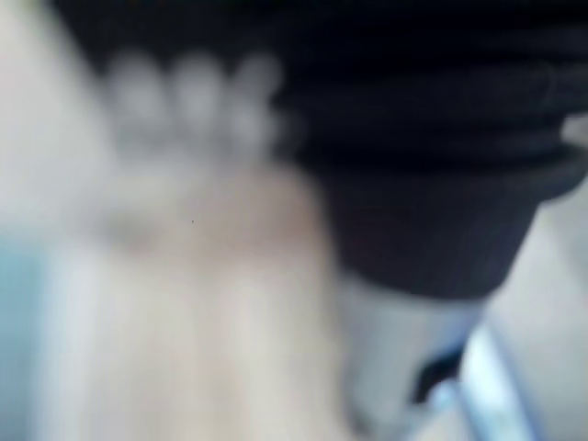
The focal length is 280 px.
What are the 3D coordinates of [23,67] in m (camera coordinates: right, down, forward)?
(-0.107, -0.062, 0.105)

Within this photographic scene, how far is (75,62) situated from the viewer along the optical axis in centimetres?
8.9

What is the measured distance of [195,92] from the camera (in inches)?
3.22

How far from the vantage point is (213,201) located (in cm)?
12.8

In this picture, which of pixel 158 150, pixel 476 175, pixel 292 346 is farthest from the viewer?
pixel 292 346

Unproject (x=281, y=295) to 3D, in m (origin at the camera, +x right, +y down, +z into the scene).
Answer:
(-0.011, 0.037, 0.155)

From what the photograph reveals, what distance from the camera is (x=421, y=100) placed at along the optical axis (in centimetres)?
5.4

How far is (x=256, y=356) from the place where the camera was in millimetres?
168

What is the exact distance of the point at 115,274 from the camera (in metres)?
0.165

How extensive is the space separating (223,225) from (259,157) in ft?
0.184

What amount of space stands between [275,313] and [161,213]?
0.267 feet

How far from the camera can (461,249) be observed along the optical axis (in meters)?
0.067

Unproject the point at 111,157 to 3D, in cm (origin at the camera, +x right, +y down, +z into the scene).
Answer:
(-7.9, -3.0, 11.6)

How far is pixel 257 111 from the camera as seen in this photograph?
7.6cm

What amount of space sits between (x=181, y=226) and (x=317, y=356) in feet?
0.351

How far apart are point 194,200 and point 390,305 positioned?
0.095 m

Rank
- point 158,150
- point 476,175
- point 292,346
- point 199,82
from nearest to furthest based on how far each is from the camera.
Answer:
point 476,175 → point 199,82 → point 158,150 → point 292,346

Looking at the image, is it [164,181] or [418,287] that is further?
[164,181]

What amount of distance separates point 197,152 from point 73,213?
0.271 feet

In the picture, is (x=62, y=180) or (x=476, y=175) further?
(x=62, y=180)

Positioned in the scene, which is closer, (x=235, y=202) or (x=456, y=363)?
(x=456, y=363)

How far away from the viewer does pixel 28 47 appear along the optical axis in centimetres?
8.8

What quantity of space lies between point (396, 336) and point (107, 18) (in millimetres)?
118
